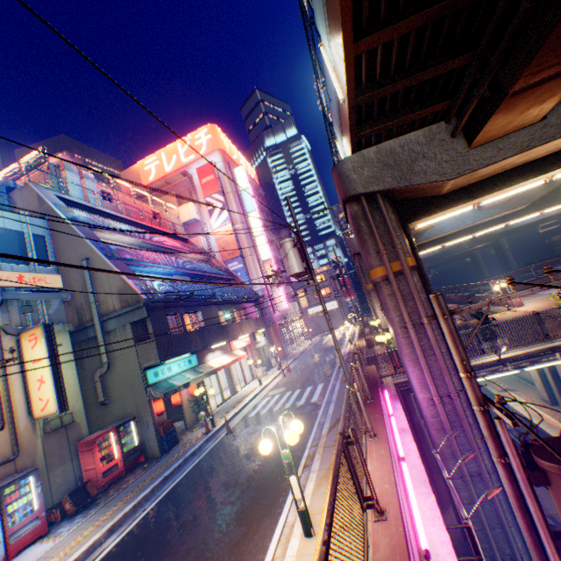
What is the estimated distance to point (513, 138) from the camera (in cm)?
885

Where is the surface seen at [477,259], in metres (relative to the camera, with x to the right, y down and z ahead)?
(53.71, -5.86, 76.56)

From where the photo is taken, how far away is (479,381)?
82.6 ft

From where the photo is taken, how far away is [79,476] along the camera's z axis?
1144cm

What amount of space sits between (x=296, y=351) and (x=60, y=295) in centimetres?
2831

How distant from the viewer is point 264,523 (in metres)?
6.78

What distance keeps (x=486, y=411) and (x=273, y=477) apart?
680 cm

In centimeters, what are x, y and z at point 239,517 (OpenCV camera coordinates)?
(-106, 617, 730)

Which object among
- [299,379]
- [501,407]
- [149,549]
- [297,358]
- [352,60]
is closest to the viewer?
[501,407]

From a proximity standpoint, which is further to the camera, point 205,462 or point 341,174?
point 205,462

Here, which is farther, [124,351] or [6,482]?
[124,351]

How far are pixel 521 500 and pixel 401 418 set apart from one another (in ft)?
15.3

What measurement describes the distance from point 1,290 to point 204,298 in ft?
34.6

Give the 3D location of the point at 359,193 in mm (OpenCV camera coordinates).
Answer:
(2850, -3134, 10078)

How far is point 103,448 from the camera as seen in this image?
39.8 ft

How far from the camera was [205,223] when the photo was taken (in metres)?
37.8

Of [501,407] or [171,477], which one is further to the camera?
[171,477]

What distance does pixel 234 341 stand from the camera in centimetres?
2359

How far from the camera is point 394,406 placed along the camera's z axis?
9.98 meters

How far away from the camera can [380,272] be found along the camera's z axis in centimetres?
1022

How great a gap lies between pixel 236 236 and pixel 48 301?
24.7 m

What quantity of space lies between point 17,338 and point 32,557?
7178 mm

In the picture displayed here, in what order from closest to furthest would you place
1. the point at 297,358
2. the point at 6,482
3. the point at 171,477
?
the point at 6,482 → the point at 171,477 → the point at 297,358
